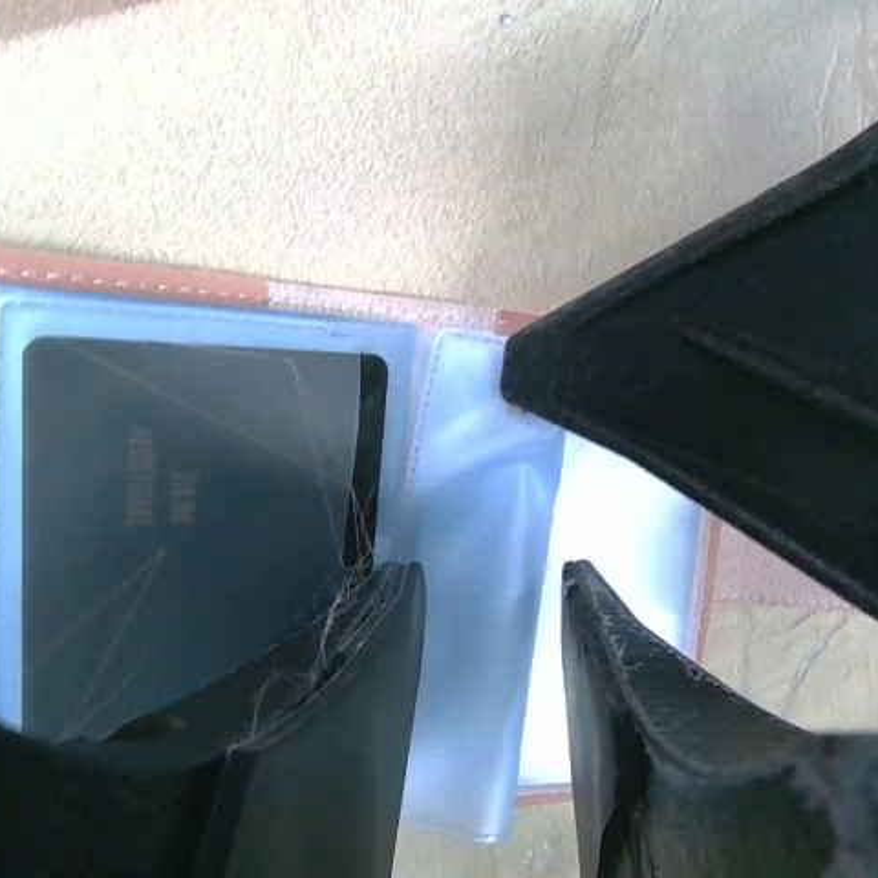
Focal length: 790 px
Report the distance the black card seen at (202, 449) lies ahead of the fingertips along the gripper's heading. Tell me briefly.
The approach-axis offset between the TCP and the black card seen at (202, 449) is 0.8 centimetres.

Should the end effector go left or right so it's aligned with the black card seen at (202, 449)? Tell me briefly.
Horizontally, the black card seen at (202, 449) is offset from the gripper to the left.

